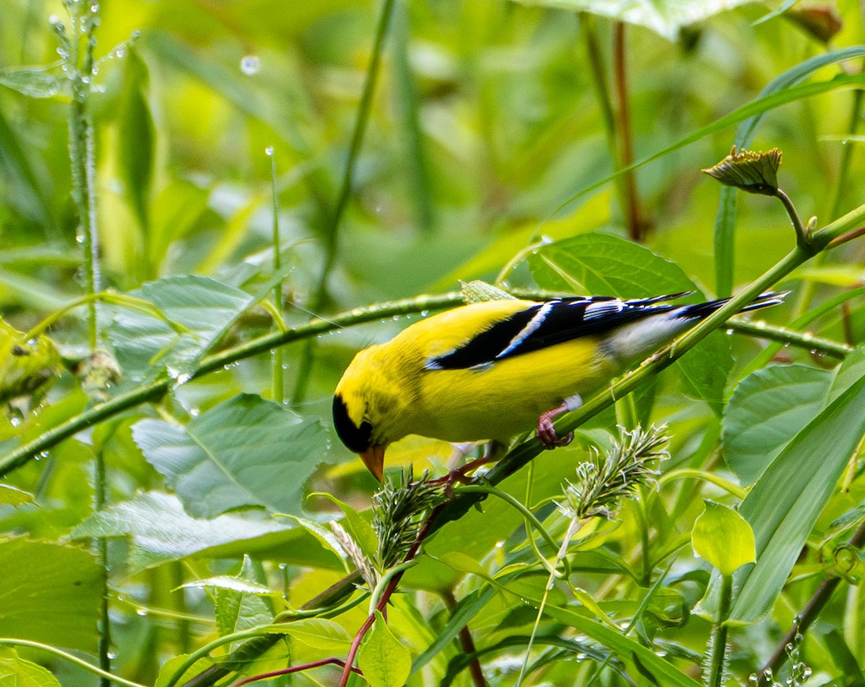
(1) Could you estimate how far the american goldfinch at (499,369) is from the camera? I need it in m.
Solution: 0.389 m
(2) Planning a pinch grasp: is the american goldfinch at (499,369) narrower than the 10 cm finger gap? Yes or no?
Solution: yes
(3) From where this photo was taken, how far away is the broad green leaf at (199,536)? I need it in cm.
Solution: 31.3 cm
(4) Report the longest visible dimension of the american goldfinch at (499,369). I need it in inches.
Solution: 4.8 in
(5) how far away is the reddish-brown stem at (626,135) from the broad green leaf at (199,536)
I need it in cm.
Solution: 23.1 cm
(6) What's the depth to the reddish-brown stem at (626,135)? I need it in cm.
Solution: 48.2 cm
